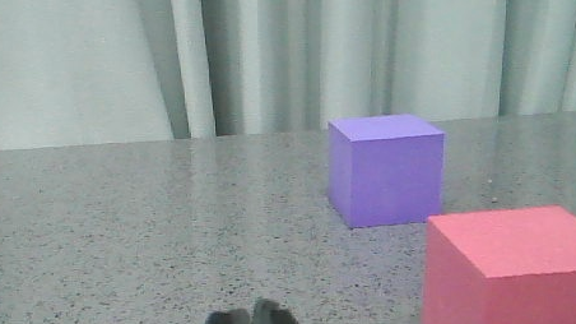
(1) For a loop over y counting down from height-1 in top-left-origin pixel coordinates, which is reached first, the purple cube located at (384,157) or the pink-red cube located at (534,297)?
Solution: the pink-red cube
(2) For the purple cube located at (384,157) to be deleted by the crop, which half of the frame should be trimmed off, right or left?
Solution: right
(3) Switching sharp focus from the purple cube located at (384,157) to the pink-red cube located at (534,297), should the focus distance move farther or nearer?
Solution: nearer
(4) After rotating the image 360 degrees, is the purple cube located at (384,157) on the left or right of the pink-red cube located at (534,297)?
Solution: left
